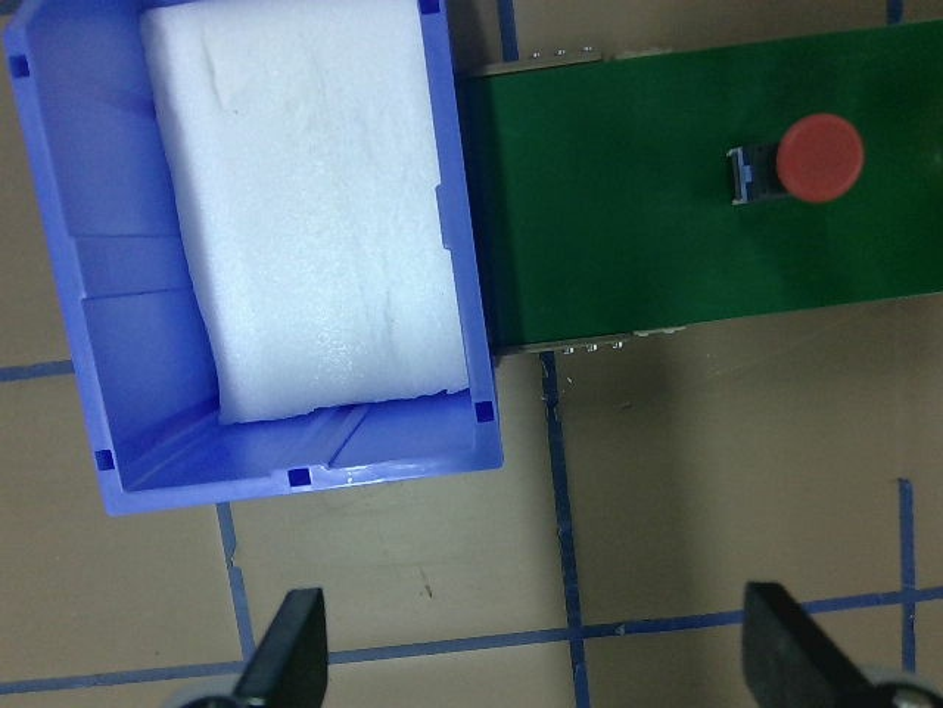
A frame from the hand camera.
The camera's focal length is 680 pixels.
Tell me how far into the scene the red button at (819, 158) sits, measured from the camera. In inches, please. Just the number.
12.8
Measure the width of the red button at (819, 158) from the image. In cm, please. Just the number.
4.0
